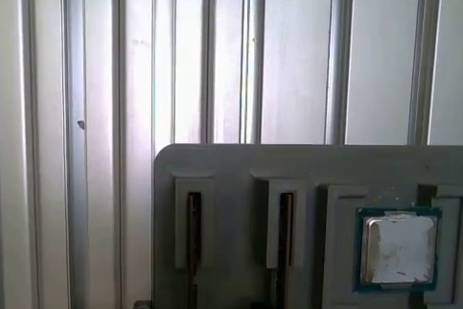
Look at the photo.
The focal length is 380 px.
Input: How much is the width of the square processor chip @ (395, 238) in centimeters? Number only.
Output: 3.3
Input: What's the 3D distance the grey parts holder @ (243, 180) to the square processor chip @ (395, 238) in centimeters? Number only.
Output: 6.8
